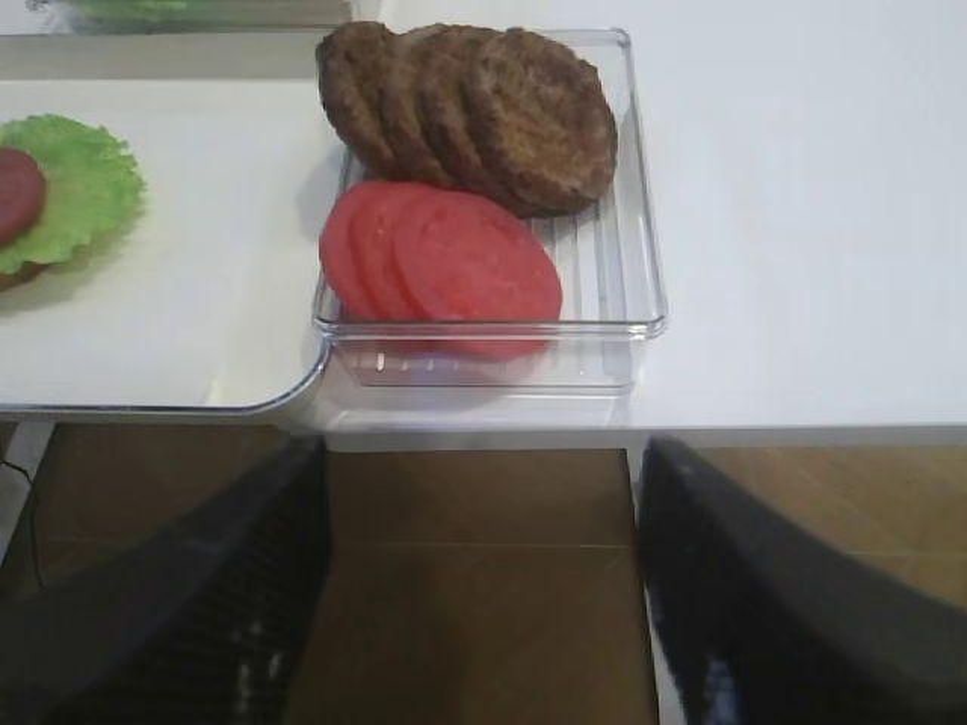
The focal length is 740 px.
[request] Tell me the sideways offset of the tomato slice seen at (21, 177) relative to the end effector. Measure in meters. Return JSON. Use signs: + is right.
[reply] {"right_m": -0.217}
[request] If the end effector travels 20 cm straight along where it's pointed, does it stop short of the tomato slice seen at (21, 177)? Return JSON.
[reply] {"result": true}
